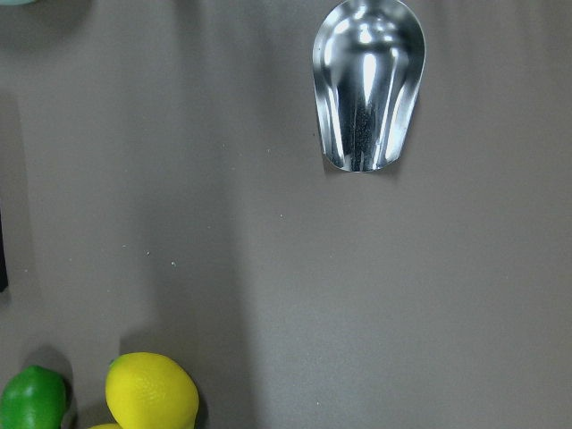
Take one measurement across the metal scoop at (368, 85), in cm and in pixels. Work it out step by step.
True size ≈ 9.1 cm
Opposite edges: (315, 85), (418, 85)
Size in pixels = 418 - 315 = 103 px
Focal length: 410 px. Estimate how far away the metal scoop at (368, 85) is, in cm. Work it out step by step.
Depth = focal length · true size / size in pixels = 410 · 9.1 / 103 = 36.2 cm
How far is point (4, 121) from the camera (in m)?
0.409
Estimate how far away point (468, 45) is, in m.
0.384
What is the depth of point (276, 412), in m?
0.397
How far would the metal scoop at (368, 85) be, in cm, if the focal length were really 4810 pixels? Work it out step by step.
Depth = focal length · true size / size in pixels = 4810 · 9.1 / 103 = 425.0 cm
